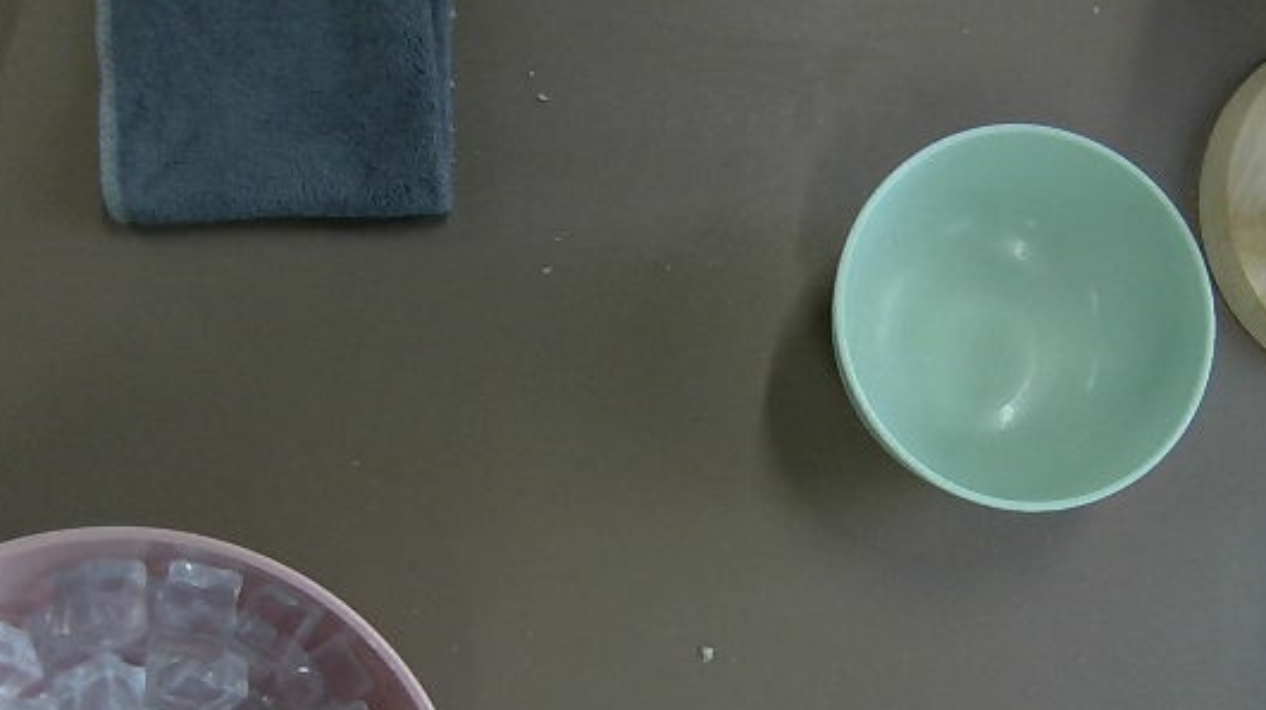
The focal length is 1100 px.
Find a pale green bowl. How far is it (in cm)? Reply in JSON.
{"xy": [1028, 315], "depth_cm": 42.1}
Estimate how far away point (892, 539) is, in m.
0.423
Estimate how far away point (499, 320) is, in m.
0.415
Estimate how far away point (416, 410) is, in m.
0.409
